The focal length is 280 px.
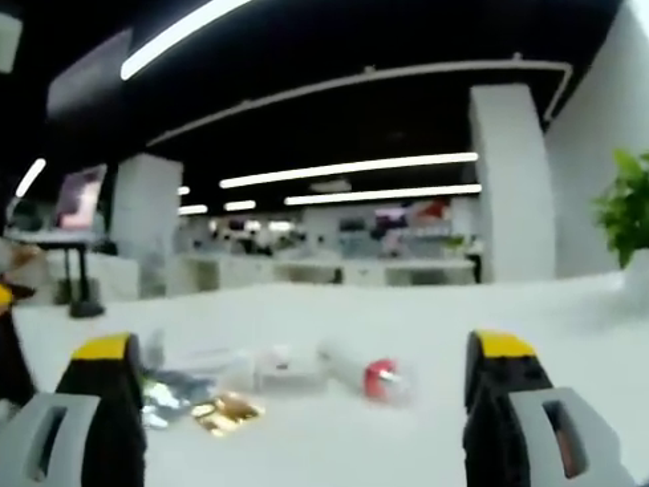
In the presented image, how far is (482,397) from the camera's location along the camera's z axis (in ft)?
0.22

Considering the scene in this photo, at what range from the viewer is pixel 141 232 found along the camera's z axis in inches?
153.02

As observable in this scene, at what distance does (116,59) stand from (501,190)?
3051 mm

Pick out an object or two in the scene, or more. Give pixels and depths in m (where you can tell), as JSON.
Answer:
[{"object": "clear bottle", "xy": [157, 354]}, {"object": "gold sachet", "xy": [218, 410], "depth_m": 0.249}, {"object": "white box", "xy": [276, 361]}, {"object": "red cap", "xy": [369, 376], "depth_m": 0.296}]

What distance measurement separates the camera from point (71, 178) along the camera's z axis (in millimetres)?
736

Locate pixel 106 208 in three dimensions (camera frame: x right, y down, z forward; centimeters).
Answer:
(-396.5, -52.1, 398.8)

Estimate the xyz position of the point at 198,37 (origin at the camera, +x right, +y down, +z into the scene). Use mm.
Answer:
(-1242, -2030, 2033)

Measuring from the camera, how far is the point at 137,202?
392.2 centimetres

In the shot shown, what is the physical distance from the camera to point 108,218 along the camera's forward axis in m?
3.99

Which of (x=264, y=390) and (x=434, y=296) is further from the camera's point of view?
(x=434, y=296)

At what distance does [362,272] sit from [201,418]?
2.42 meters

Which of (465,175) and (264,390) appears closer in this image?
(264,390)

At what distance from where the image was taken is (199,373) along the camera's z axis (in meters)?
0.33

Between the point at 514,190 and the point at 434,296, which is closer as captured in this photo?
the point at 434,296

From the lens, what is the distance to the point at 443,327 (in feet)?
1.83

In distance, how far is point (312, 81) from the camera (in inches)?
107.00

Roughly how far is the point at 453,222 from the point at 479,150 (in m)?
2.13

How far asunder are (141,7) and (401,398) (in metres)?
3.00
